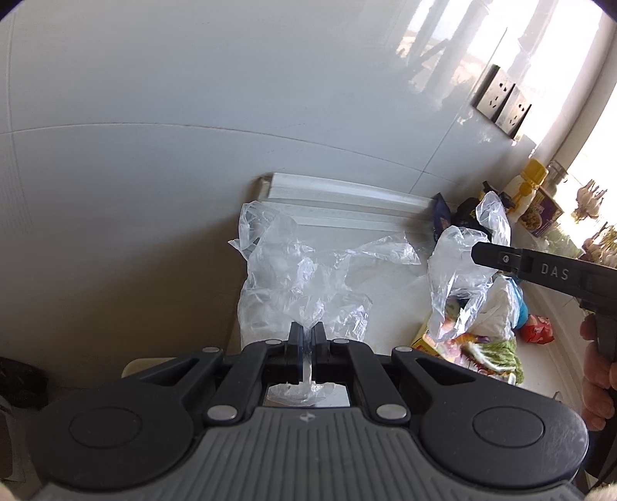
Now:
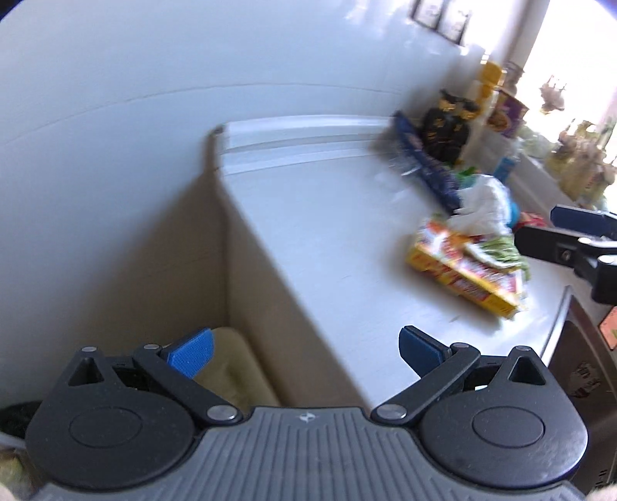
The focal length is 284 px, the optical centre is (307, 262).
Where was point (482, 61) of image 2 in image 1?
[529, 157]
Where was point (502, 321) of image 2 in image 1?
hidden
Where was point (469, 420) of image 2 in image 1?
on the gripper
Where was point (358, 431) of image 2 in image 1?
on the gripper
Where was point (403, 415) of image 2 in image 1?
on the gripper
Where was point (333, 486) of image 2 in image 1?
on the gripper
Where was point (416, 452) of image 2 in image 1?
on the gripper
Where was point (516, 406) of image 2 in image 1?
on the gripper
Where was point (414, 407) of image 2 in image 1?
on the gripper
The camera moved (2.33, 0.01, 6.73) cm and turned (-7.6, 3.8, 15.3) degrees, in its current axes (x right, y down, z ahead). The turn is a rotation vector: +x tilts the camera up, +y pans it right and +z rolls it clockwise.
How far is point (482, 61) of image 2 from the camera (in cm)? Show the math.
Same point in image 1: (529, 157)
Lens distortion: too large to triangulate
Depth ≈ 43.3 cm
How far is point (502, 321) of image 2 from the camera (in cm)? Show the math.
Same point in image 1: hidden, so can't triangulate
Depth ≈ 28.7 cm
